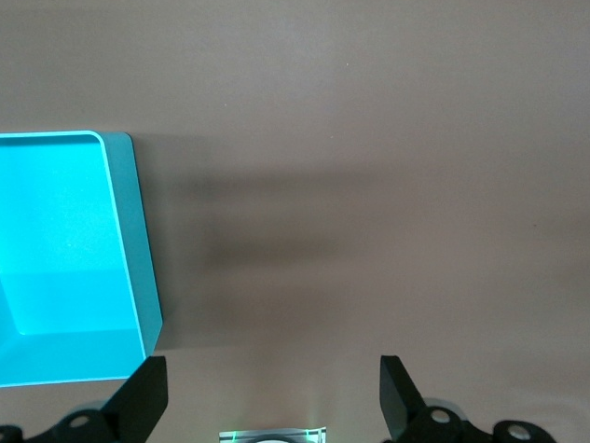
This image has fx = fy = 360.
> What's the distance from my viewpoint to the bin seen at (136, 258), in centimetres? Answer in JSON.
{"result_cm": 47.2}
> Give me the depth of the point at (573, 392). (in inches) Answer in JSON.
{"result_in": 26.2}
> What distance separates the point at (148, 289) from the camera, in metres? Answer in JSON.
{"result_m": 0.516}
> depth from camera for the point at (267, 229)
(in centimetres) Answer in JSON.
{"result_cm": 53.3}
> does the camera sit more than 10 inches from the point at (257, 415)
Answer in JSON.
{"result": true}
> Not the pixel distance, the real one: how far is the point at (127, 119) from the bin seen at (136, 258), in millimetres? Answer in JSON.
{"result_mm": 183}
